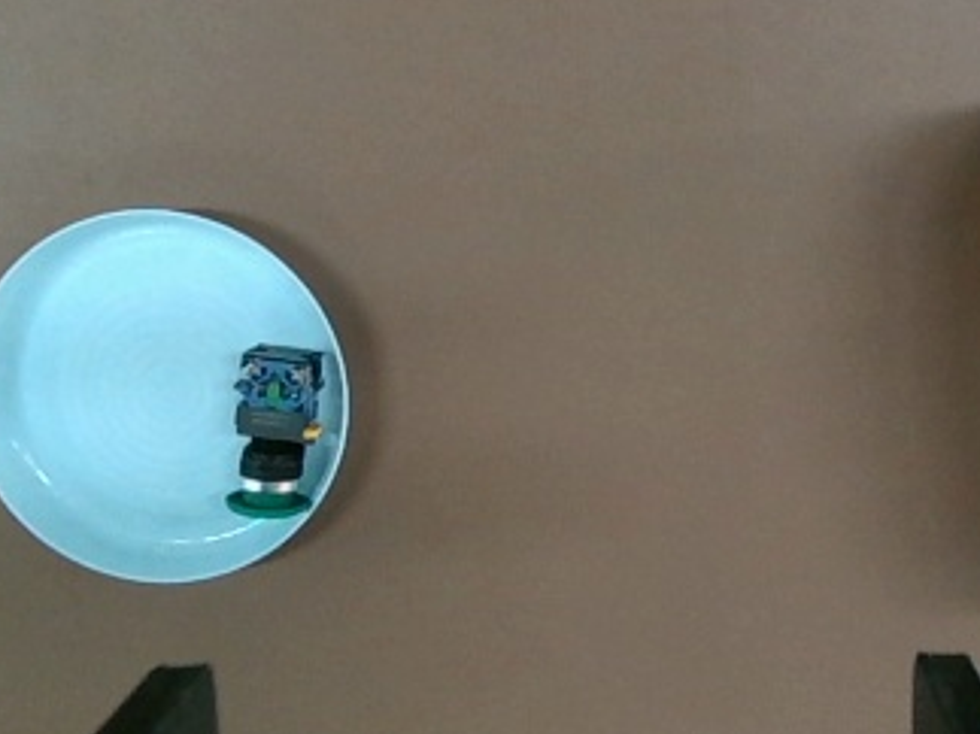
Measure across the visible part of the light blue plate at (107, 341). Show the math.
Actual size ≈ 18.3 cm
Edges: (156, 210), (156, 580)
Apparent size = 580 - 210 = 370 px
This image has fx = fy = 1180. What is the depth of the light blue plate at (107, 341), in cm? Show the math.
Distance = focal length × actual size / apparent size = 1180 × 18.3 / 370 = 58.4 cm
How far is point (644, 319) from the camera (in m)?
0.579
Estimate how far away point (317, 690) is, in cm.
60.1
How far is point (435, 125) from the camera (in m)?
0.567
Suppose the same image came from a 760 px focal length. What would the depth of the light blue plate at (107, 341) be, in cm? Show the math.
Distance = focal length × actual size / apparent size = 760 × 18.3 / 370 = 37.6 cm
